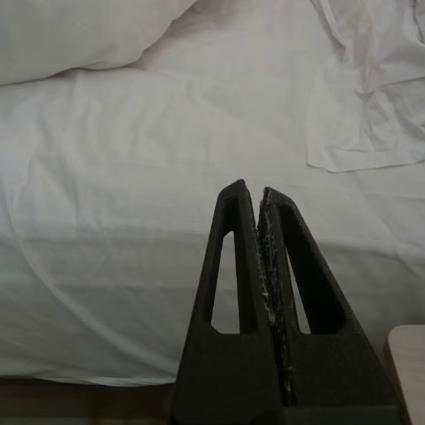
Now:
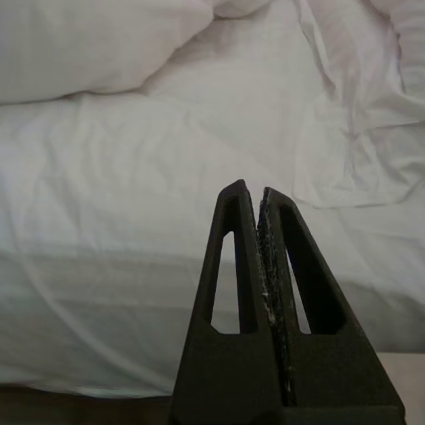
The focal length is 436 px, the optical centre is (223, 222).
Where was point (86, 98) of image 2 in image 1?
[80, 75]
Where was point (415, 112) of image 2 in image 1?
out of view
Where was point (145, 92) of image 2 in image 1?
[142, 66]
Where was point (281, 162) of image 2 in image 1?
[291, 127]
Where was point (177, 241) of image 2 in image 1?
[183, 216]
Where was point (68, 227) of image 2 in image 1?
[66, 206]
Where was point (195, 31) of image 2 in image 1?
[193, 0]
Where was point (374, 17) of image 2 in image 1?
out of view
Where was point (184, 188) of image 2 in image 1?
[187, 160]
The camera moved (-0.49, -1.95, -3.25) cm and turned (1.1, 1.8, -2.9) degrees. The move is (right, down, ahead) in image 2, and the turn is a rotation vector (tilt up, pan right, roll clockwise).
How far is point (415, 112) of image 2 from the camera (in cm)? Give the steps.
In image 1: out of view, so can't triangulate
Depth: about 45.6 cm
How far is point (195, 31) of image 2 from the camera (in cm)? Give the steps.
In image 1: (193, 0)
Lens distortion: small
Corrected for the turn = (193, 0) rotated by (-1.1, -1.8, 2.9) degrees = (191, 8)
Disparity in y = 8 - 31 = -23 px
Pixels from centre = 8 - 222 = -214 px
Depth = (focal length * move down - pixels from centre * move ahead) / disparity = (436 * (-1.95) - (-214) * (-3.25)) / (-23) = (-850.2 - 695.5) / (-23) = -1545.7 / (-23) = 67.2 cm
